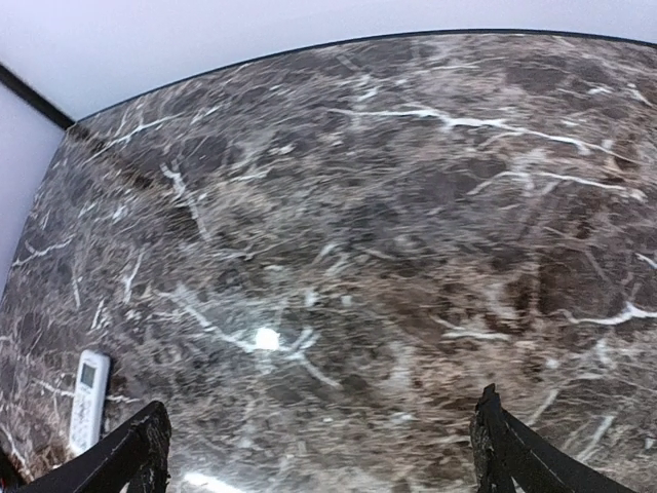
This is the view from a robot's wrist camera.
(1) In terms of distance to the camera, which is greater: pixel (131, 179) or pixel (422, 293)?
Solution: Pixel (131, 179).
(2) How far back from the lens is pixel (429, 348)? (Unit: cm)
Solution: 24.2 centimetres.
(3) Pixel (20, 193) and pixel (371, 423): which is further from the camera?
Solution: Pixel (20, 193).
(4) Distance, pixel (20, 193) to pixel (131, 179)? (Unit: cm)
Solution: 44.7 centimetres.
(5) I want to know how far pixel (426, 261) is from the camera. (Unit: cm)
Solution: 26.7 centimetres.
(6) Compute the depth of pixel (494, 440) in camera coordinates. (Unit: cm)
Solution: 7.7 centimetres.
